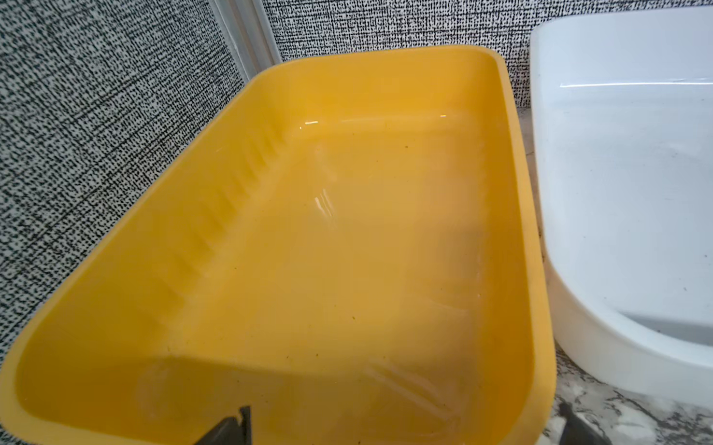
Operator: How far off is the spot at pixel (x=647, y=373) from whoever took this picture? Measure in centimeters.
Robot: 12.4 cm
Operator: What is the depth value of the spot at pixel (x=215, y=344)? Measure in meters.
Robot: 0.217 m
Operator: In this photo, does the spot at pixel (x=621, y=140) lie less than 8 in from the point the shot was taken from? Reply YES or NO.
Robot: NO
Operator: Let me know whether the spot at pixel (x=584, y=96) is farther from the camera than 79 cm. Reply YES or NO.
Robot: NO
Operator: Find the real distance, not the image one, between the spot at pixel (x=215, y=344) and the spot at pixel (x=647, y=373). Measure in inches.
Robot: 9.4 in
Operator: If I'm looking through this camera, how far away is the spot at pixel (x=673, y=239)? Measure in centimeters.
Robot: 20.0 cm
